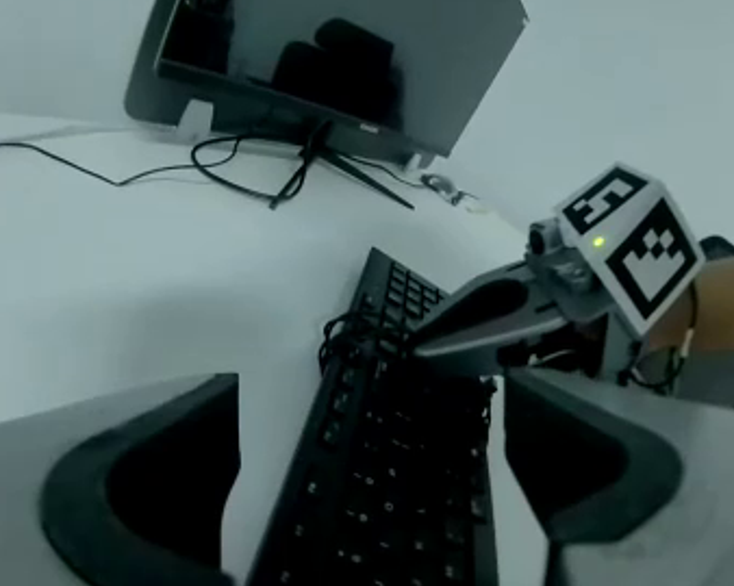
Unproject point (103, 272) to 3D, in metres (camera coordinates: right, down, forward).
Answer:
(-0.181, -0.005, 0.193)

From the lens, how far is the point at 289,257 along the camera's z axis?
314 mm

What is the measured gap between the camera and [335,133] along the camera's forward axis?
55.7 cm

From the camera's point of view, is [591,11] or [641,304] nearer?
[641,304]

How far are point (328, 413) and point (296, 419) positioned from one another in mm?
35

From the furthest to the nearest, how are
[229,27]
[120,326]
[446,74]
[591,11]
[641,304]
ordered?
[591,11]
[446,74]
[229,27]
[120,326]
[641,304]

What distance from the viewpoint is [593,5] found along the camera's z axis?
0.59 metres

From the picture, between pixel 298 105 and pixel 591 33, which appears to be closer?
pixel 298 105

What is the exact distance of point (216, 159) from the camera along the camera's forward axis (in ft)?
1.23

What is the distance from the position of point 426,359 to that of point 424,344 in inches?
0.47

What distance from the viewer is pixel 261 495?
160 millimetres

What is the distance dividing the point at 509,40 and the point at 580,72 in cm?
42.1

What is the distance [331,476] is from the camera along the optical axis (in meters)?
0.15

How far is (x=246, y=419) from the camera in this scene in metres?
0.19

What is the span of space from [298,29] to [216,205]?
207 millimetres

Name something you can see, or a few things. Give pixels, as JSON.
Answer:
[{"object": "keyboard", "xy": [385, 521]}]

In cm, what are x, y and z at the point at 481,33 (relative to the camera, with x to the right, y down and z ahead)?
(20.5, -44.6, 43.4)

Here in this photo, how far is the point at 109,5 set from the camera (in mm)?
201
